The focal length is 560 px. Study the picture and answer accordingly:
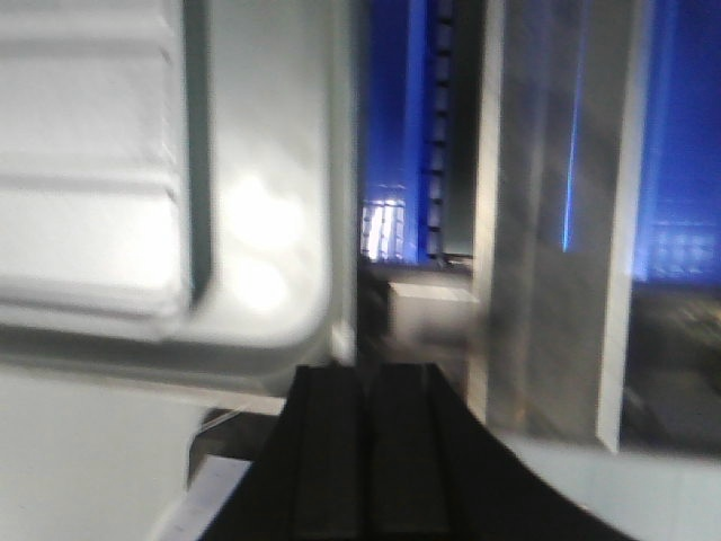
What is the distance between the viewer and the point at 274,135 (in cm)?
19.8

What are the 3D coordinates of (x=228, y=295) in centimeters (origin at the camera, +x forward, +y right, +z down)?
(20.5, -4.9, 1.6)

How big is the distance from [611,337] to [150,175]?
6.75 inches

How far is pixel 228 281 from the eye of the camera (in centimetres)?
20.5

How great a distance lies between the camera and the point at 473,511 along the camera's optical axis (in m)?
0.07

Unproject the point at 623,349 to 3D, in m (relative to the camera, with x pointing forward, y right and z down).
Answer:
(0.192, 0.091, 0.034)

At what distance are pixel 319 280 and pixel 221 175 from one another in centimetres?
5.6

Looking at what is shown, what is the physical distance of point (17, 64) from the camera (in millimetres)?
212

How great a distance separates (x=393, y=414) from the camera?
0.314 feet

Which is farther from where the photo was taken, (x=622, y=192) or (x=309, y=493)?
(x=622, y=192)

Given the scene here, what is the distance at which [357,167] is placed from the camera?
17.2 centimetres

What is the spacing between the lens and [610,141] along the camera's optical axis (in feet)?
0.65

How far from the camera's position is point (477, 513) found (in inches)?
2.66

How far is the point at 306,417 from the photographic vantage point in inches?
3.77

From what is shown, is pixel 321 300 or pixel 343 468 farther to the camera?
pixel 321 300

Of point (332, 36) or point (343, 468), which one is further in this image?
point (332, 36)

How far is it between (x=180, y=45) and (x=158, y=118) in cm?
2.7

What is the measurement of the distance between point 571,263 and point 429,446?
13.4cm

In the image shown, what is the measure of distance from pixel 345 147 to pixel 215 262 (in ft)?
0.23

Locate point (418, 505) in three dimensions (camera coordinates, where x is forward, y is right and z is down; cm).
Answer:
(7.5, 0.8, 3.4)

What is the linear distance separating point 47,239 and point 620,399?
217mm
